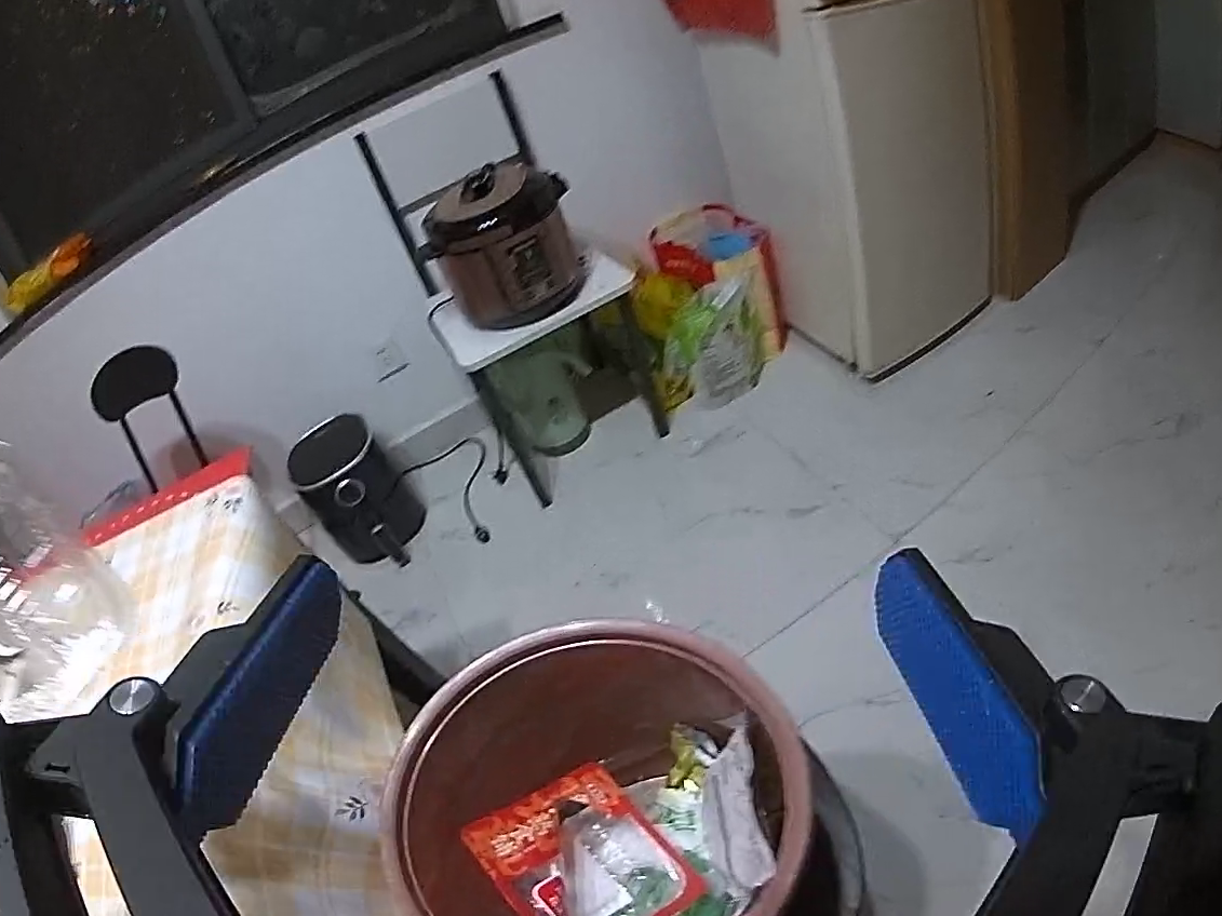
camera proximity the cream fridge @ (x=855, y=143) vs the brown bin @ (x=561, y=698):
the brown bin
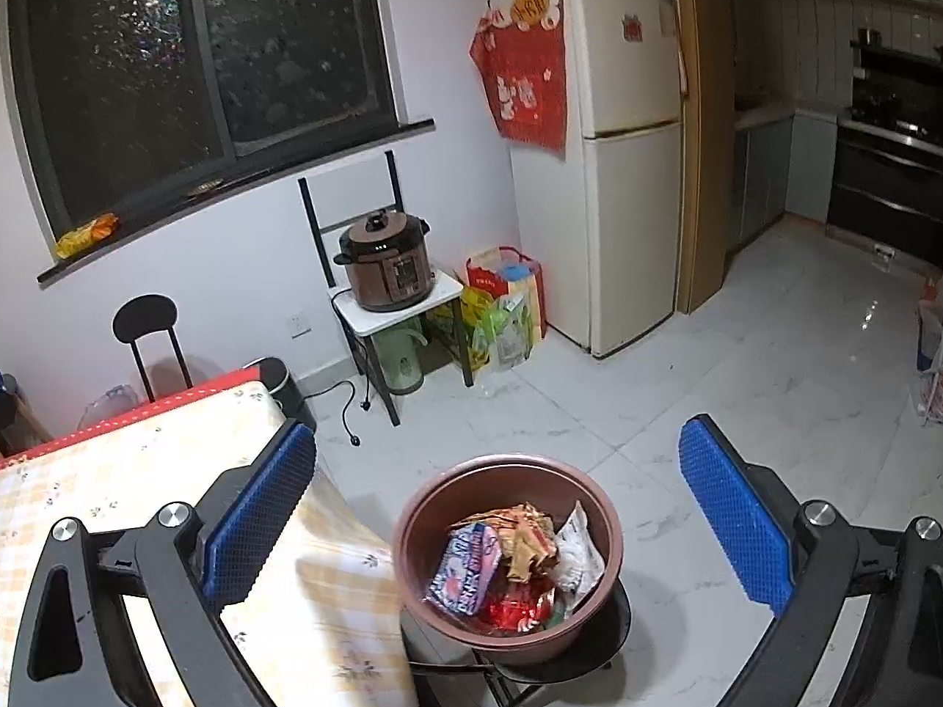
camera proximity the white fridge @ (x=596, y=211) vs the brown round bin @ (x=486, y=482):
the brown round bin
